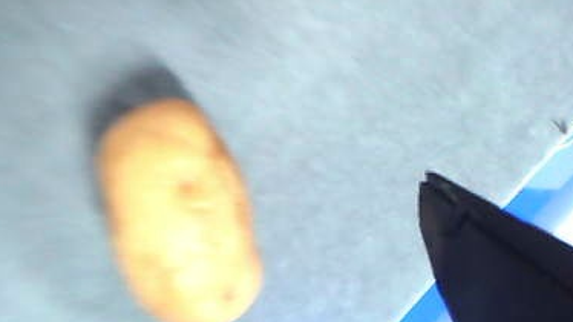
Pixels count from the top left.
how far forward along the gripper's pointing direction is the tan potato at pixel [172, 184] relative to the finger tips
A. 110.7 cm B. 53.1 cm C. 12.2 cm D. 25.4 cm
C.

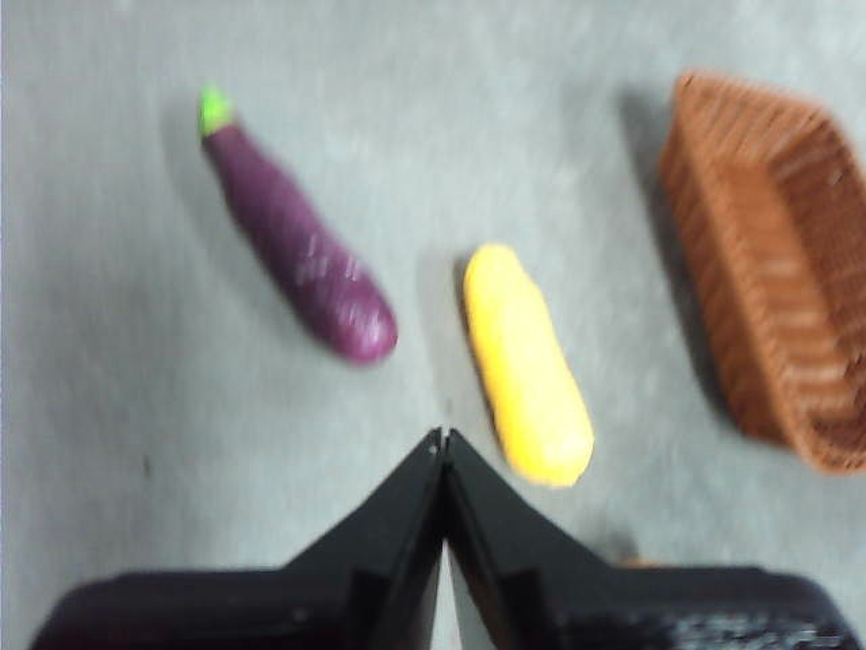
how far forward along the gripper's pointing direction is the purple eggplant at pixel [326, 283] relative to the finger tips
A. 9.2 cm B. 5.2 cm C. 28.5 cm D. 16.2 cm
D.

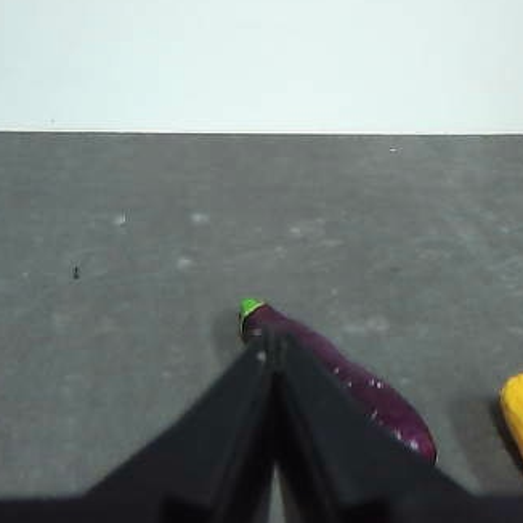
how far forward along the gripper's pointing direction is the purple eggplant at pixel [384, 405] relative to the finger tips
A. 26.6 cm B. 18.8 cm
B.

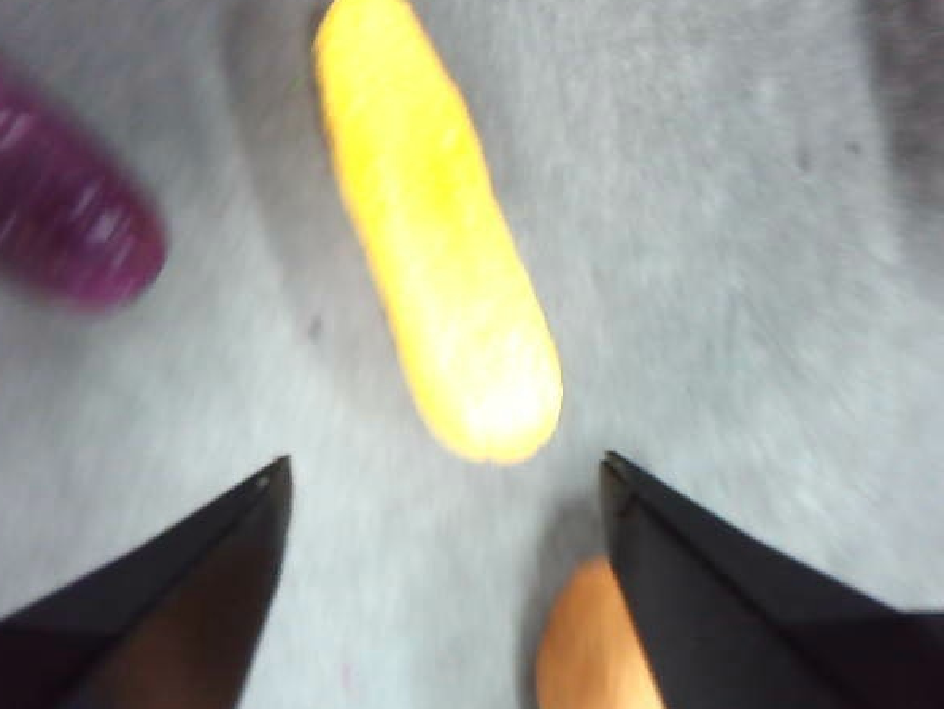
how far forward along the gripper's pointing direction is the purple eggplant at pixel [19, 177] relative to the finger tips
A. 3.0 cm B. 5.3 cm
B.

